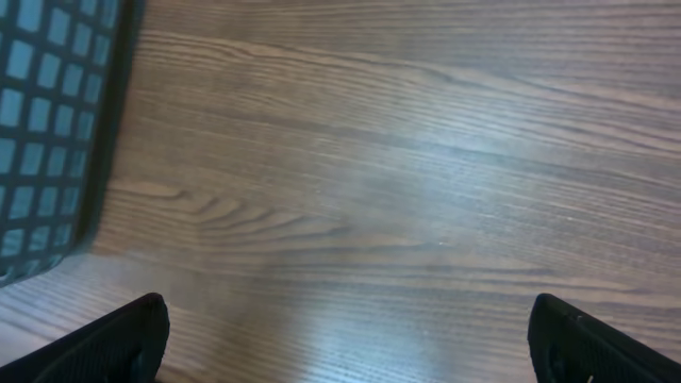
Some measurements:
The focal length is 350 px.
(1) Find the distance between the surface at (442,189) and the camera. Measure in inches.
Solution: 12.5 inches
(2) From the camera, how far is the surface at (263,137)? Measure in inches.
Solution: 13.7 inches
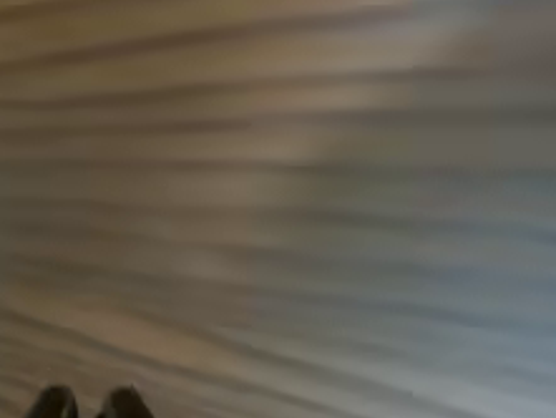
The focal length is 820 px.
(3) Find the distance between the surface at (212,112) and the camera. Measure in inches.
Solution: 5.6 inches
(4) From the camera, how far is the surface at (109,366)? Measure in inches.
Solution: 7.2 inches
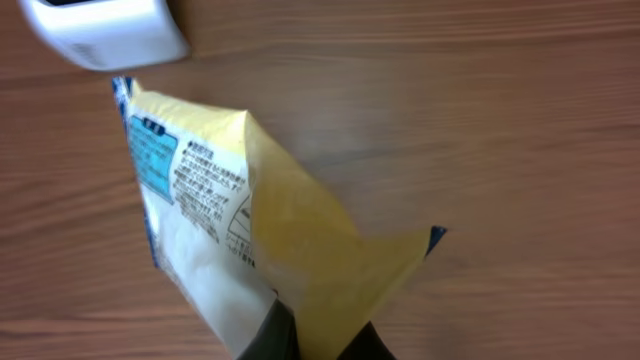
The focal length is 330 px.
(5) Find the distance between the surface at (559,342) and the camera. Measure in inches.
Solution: 11.2 inches
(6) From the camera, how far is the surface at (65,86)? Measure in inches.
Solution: 11.1 inches
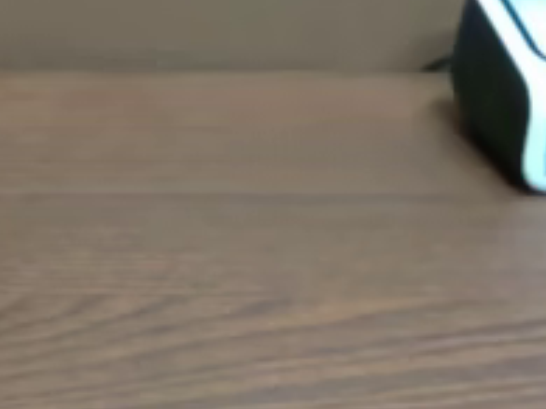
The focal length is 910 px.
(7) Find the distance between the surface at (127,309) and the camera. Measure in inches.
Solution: 15.4 inches
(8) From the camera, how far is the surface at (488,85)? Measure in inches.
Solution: 21.5 inches
